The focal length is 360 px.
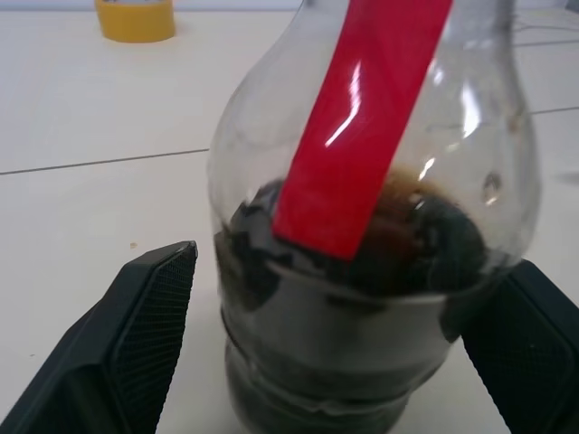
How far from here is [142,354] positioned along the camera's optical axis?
0.214 ft

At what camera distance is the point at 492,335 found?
76mm

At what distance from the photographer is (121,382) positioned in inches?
2.34

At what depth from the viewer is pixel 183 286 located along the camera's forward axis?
89 mm

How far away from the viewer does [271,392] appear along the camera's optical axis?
8.6 centimetres

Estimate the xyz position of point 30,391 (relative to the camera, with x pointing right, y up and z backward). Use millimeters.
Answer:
(-40, -27, -55)

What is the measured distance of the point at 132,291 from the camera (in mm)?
68

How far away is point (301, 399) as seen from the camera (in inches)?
2.99

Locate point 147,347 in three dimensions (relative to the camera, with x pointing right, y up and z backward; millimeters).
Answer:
(-27, -25, -67)

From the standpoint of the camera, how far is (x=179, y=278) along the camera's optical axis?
0.09 m

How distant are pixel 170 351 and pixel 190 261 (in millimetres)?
26

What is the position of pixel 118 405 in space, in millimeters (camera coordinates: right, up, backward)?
(-28, -31, -59)

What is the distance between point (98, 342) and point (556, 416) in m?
0.08

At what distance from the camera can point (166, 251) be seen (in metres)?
0.09

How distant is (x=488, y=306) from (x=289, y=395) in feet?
0.16
